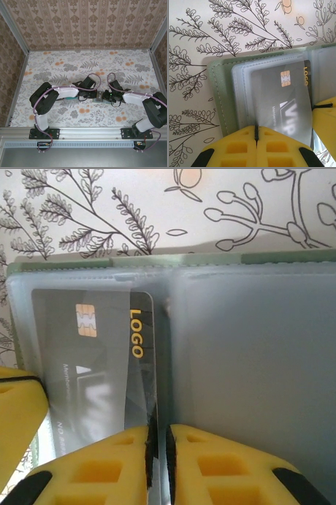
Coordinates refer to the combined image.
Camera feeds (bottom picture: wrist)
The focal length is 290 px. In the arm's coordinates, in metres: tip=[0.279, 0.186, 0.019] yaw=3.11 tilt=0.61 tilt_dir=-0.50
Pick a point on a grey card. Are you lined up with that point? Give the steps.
Grey card: at (104, 366)
Spot straight below the gripper: (160, 437)
Error right in the image ≈ -0.021 m
Error up in the image ≈ 0.022 m
Image right, in the arm's axes = (cos(yaw), sin(yaw)) = (cos(3.11), sin(3.11)) = (-1.000, 0.032)
Image up, in the arm's axes = (-sin(yaw), cos(yaw)) = (-0.032, -1.000)
Move = error right × image right + error up × image up = -0.021 × (-1.000, 0.032) + 0.022 × (-0.032, -1.000) = (0.020, -0.023) m
Target = tip + move = (0.279, 0.186) + (0.020, -0.023) = (0.299, 0.163) m
Distance to move = √(0.020² + (-0.023)²) = 0.030 m
Lined up (within 0.02 m)? 0.030 ≥ 0.02, so no
